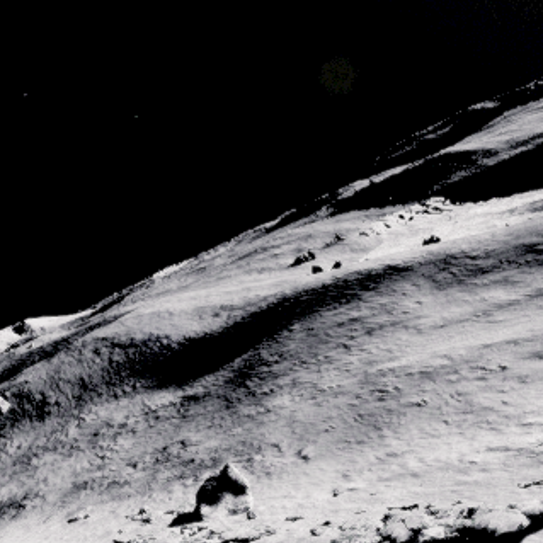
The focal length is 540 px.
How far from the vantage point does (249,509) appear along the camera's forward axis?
31.3 meters

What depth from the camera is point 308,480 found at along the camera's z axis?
3359 centimetres

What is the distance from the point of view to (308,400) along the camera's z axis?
48.7m

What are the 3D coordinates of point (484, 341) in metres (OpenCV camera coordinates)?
(17.23, 5.30, 45.99)

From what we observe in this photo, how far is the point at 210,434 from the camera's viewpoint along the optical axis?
55.2 meters

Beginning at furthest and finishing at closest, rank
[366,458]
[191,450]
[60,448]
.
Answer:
[60,448] > [191,450] > [366,458]

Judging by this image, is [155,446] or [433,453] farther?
[155,446]

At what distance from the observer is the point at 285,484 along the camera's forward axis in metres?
34.6

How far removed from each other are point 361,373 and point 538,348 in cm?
1537

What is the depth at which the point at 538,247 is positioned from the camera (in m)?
68.0

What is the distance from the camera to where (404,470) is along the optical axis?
96.8ft

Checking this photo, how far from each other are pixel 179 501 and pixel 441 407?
1818 cm

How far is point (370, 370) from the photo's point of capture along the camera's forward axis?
4974 cm

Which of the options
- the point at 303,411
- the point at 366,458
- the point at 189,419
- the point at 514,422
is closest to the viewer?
the point at 514,422

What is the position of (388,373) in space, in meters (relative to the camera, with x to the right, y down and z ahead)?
(9.49, 7.90, 46.28)

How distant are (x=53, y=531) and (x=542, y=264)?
54.1 metres

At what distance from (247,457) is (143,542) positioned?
17.7 metres

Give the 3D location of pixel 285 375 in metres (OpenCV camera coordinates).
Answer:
(1.41, 10.71, 61.39)

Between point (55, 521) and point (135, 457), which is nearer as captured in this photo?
point (55, 521)

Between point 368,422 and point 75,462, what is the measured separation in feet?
146

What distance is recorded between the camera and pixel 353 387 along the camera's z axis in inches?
1837

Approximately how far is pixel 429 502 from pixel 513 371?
17.7 meters
